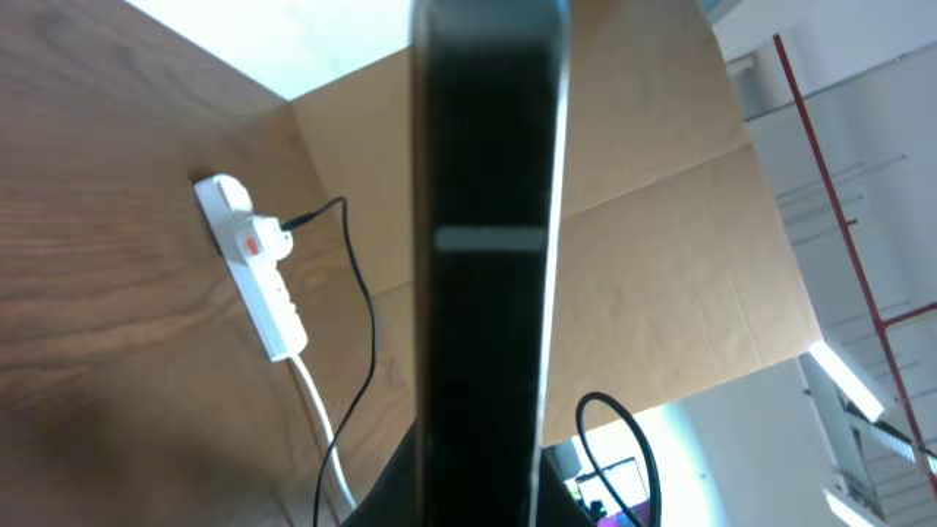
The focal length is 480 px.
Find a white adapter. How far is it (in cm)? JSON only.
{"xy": [255, 243], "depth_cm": 48.1}
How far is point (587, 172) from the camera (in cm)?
87.7
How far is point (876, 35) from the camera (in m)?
2.613
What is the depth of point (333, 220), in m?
0.884
